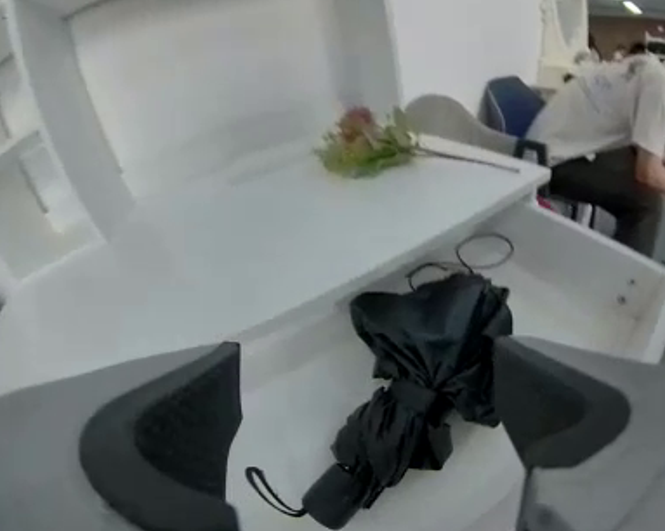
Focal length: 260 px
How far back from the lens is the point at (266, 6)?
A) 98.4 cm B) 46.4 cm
B) 46.4 cm
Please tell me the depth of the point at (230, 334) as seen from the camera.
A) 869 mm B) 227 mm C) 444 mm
B) 227 mm
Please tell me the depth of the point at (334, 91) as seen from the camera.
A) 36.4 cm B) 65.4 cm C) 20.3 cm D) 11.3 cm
B) 65.4 cm
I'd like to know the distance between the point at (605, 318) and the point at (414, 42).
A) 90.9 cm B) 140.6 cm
A) 90.9 cm
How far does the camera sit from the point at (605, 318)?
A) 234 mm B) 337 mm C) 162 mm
A) 234 mm
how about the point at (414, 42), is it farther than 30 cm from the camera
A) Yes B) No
A) Yes
